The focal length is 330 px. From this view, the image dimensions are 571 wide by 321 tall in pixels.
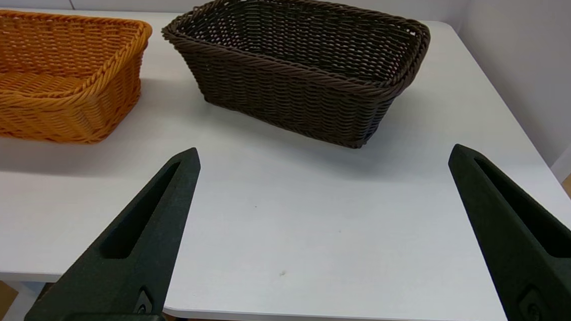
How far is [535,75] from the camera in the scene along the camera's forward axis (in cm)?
43.7

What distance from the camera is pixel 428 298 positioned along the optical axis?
0.833ft

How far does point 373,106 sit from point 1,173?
406mm

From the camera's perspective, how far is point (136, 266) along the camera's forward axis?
0.244 feet

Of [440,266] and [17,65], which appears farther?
[17,65]

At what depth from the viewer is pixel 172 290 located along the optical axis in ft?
0.86

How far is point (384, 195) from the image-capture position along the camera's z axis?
334 mm

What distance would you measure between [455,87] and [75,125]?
0.51 m

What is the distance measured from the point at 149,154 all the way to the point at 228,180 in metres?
0.11

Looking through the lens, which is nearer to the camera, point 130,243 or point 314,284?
point 130,243

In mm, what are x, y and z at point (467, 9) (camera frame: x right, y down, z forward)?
(367, -303, 650)

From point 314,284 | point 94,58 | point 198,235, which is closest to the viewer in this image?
point 314,284

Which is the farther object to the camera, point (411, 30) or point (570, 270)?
point (411, 30)

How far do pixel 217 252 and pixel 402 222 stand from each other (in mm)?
176

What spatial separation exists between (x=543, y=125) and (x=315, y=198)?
32.9cm

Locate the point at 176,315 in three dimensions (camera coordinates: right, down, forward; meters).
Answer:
(-0.086, 0.123, 0.255)

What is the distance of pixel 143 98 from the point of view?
0.47 m

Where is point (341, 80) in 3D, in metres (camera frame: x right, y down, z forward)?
(0.054, -0.076, 0.312)

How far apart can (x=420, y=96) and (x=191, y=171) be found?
0.44 m

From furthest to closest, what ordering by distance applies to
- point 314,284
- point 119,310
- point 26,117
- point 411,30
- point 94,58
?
point 94,58
point 411,30
point 26,117
point 314,284
point 119,310

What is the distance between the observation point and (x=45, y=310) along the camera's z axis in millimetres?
64

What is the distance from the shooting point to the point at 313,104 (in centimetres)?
35.4

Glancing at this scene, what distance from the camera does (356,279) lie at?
26.7 centimetres
